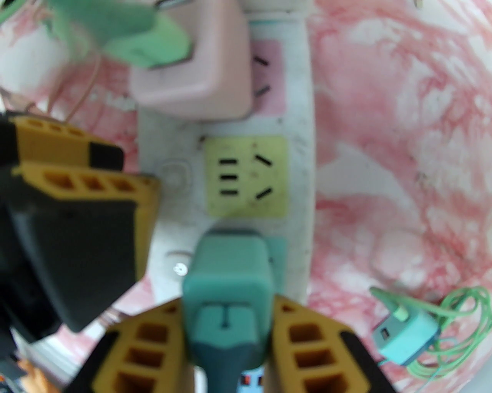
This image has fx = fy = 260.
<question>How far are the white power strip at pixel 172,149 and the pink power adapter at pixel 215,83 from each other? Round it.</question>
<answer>Best guess: 6 centimetres.</answer>
